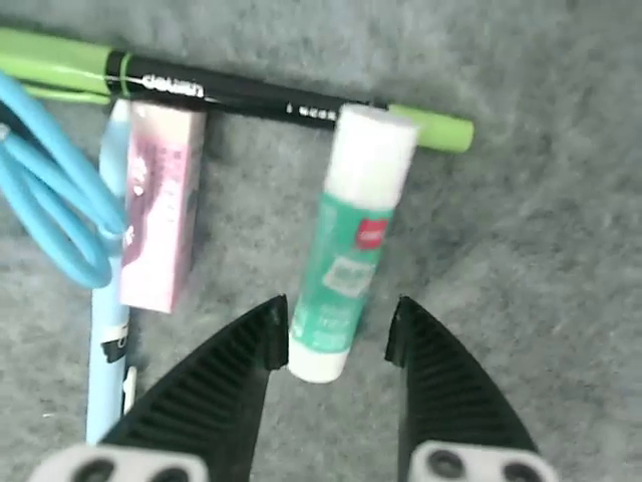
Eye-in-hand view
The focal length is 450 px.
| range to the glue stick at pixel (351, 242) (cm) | 12.5 |
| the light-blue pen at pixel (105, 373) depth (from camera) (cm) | 16.6 |
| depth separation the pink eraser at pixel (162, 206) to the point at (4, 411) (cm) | 4.2 |
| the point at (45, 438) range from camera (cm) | 18.3 |
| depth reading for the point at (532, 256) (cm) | 15.8 |
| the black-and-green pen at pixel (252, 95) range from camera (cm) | 13.2 |
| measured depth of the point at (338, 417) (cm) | 17.7 |
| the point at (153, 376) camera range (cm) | 17.4 |
